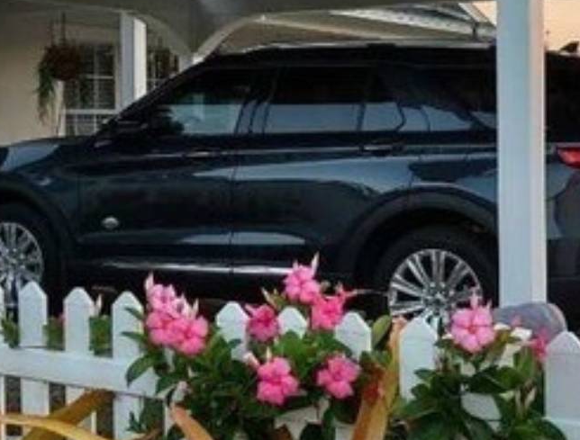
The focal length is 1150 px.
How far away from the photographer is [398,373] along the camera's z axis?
9.13 feet

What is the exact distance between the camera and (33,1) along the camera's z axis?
31.5ft

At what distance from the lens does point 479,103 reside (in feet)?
20.9

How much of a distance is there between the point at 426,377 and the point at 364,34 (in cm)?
1309

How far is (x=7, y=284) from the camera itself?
8.07 meters

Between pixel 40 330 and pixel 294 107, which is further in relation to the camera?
pixel 294 107

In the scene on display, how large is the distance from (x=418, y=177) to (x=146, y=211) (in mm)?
1986

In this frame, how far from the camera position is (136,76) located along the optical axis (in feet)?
38.2

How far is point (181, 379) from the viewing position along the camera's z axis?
9.81ft

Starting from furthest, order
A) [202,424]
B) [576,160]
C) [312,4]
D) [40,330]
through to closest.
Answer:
[312,4] → [576,160] → [40,330] → [202,424]

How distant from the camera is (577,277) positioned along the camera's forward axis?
6021 millimetres

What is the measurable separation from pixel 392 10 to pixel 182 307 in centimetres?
1256

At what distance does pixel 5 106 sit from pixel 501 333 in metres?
10.3

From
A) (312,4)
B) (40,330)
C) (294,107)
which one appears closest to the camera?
(40,330)

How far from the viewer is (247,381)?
2.88m

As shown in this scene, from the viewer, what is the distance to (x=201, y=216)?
7.25 meters

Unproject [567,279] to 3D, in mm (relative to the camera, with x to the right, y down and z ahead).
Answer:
(1451, 309, 6023)

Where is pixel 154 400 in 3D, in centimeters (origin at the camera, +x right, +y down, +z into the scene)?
(-37, 50, 326)

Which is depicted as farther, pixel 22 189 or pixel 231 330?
pixel 22 189

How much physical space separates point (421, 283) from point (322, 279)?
0.62 m

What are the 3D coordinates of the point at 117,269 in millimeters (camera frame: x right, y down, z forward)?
(-1122, 317, 7608)

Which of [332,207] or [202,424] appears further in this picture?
[332,207]

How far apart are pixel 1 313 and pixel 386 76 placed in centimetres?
355
